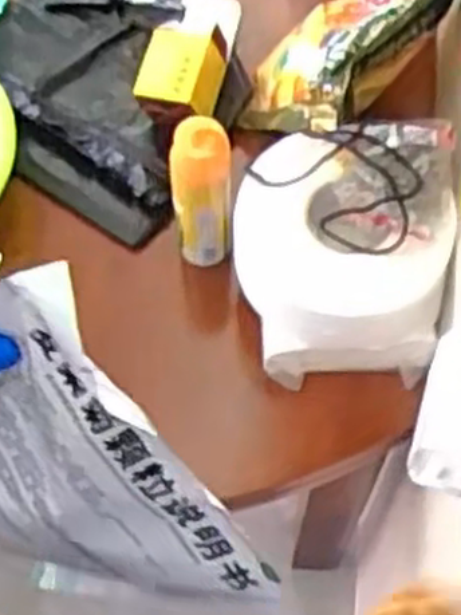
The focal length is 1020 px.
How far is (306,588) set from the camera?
5.541 ft

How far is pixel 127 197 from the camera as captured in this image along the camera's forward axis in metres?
1.227

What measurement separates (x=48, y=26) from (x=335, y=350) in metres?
0.601

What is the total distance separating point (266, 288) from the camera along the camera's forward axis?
1.066 meters

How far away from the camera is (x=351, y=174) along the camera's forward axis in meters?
1.019

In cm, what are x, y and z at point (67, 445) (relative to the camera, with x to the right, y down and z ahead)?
(-7.1, 6.1, 45.4)

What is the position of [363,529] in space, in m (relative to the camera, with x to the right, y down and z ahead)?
(0.218, 0.361, 1.657)

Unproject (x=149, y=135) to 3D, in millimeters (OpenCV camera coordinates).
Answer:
(-100, -214, 1272)

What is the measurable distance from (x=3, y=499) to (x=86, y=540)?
5.5 cm

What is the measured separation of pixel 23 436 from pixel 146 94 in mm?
838

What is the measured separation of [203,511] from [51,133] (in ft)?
2.934

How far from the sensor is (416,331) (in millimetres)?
1066

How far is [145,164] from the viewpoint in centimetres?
127.2

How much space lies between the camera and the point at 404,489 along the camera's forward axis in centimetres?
162.5

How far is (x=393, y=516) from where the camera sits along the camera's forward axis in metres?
1.638

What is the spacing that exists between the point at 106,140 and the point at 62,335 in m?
0.857

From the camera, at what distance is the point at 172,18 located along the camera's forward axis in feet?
4.282
